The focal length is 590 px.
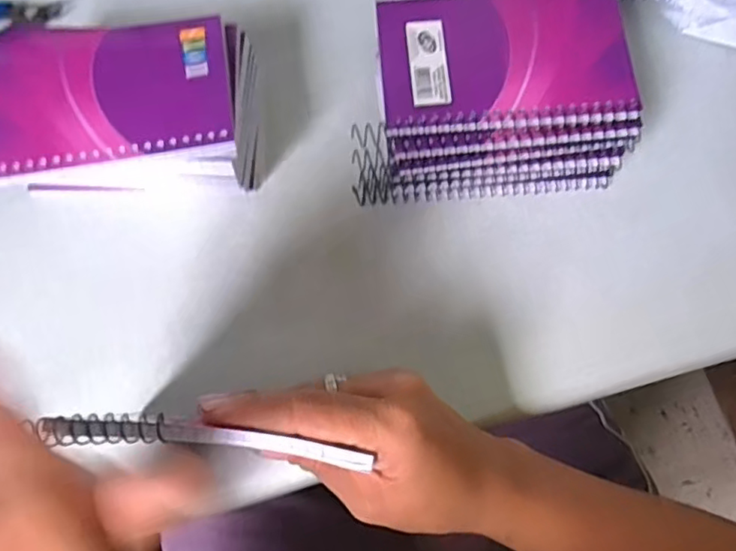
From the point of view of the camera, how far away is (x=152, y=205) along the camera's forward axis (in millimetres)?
356

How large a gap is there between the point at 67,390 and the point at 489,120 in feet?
0.857

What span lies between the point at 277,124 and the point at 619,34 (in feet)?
0.666

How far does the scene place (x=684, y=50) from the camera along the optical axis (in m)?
0.358

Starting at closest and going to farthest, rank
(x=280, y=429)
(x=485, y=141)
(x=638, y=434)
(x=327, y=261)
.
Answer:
(x=280, y=429) < (x=485, y=141) < (x=327, y=261) < (x=638, y=434)

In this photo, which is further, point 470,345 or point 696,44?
point 696,44

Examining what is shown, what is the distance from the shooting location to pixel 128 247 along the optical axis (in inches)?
13.84

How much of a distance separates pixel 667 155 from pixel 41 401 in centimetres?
37.7

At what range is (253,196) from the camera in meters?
0.350

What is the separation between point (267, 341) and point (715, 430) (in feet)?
3.386

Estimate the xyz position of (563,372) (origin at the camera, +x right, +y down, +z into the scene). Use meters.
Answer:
(0.107, 0.053, 0.317)

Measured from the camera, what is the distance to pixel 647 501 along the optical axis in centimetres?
29.5

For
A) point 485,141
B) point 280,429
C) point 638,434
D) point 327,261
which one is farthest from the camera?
point 638,434

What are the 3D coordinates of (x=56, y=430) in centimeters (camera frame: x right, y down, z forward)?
(-11.9, 5.9, 23.8)

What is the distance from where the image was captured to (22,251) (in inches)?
13.85

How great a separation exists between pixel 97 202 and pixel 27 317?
0.243ft

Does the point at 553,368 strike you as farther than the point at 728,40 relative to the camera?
No

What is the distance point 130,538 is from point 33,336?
0.597ft

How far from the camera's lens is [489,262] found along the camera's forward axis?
0.333 meters

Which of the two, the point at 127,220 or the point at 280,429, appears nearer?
the point at 280,429

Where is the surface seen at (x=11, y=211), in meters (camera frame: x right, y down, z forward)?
(-0.205, -0.038, 0.357)

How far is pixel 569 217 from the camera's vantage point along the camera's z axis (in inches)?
13.40

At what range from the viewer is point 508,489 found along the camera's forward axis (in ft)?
0.869
